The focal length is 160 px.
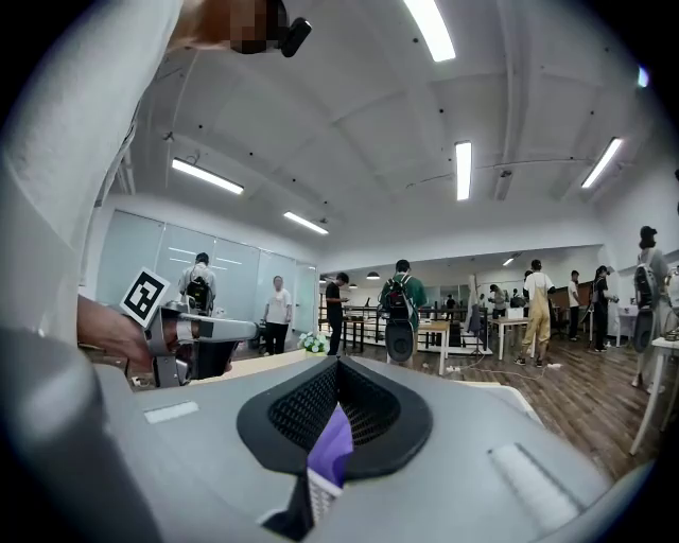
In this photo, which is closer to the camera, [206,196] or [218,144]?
[218,144]

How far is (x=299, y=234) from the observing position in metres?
4.73

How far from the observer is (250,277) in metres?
3.42

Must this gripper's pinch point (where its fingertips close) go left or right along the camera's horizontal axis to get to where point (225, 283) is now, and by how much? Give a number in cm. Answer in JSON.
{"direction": "left", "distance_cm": 238.1}

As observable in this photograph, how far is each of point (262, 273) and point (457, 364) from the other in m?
4.49

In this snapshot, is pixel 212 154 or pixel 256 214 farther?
pixel 256 214

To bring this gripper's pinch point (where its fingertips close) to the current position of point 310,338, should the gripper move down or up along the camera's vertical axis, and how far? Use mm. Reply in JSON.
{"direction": "down", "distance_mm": 310}

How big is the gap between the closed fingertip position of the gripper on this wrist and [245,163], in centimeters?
368.3

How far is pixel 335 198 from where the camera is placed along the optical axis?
3.81 meters

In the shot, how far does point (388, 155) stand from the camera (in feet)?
7.94

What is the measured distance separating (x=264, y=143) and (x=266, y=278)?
288.3 cm

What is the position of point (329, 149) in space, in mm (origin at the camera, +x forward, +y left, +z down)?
(2380, 175, -2211)

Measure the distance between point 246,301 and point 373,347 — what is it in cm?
320.7

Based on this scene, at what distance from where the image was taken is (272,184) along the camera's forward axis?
3081 mm

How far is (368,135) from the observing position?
6.791ft

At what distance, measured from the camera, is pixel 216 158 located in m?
2.19

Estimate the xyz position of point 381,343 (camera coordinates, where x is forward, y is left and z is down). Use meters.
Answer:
(3.938, -1.097, 1.778)

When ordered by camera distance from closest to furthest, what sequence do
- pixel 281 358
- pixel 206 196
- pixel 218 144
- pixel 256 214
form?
pixel 281 358, pixel 218 144, pixel 206 196, pixel 256 214

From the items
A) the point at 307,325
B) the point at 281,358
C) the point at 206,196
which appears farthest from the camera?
the point at 307,325

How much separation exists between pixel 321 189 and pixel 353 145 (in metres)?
1.35

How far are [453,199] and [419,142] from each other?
1.81 metres

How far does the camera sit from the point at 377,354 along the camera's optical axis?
10.513 feet

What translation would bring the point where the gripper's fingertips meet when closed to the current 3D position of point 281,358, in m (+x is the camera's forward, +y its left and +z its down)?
(0.781, 0.347, 0.461)

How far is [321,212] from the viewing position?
4.17 metres

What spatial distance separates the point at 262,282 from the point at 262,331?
1167mm

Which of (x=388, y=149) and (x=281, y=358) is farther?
(x=388, y=149)

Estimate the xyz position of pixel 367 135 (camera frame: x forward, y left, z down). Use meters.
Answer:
(2.077, -0.453, -2.254)
